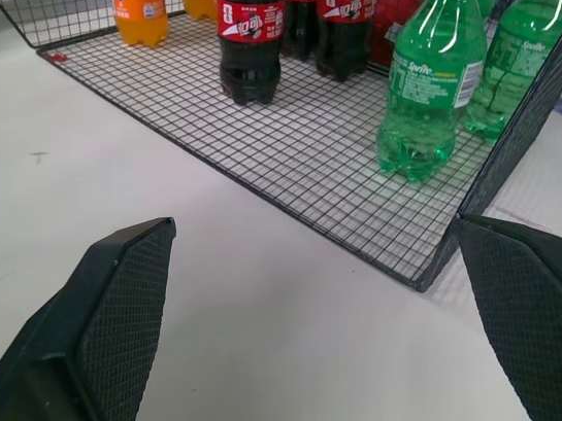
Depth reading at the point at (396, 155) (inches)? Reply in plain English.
About 13.1 inches.
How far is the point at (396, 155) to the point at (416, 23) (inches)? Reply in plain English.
Around 4.0 inches.
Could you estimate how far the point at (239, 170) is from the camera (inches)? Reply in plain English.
13.3 inches.
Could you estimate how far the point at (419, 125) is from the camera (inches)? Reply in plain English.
I'd estimate 12.1 inches.
